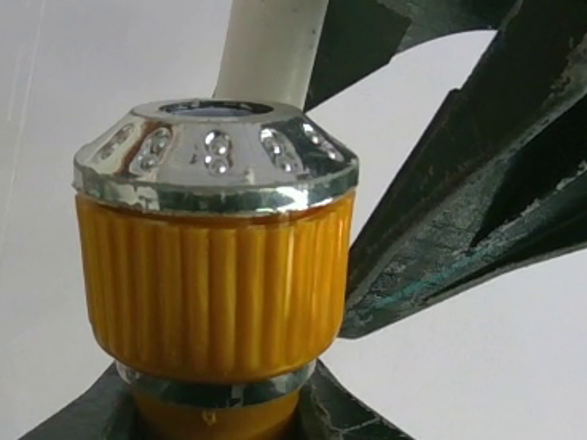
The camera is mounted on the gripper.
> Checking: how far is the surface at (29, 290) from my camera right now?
The camera is 50.7 cm from the surface at (29, 290).
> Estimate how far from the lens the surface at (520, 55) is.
It's 12.1 cm away.
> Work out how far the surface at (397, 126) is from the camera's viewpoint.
I'd say 58.3 cm.
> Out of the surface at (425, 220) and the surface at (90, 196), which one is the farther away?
Farther: the surface at (425, 220)
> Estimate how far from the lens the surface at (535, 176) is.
Somewhere near 14.1 cm.
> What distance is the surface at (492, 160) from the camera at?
12.3 cm.
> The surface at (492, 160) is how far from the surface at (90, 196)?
Roughly 7.1 cm in a straight line.
